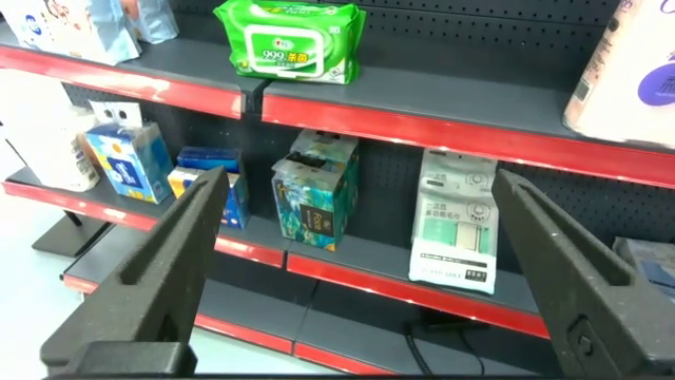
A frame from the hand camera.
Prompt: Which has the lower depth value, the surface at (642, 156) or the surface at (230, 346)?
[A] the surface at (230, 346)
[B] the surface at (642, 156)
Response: [B]

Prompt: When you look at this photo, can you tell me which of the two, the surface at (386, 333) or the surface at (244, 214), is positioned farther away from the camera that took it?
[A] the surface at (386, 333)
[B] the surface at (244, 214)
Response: [A]

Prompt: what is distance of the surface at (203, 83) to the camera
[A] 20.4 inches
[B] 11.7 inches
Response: [A]

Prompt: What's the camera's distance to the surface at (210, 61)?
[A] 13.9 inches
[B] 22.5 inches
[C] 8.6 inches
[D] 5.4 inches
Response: [B]

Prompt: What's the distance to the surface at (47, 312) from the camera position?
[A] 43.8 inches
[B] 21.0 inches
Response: [A]

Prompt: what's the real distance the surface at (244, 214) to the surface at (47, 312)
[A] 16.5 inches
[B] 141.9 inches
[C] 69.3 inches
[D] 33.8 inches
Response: [D]

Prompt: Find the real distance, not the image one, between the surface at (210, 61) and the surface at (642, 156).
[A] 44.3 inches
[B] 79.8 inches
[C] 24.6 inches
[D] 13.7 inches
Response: [C]

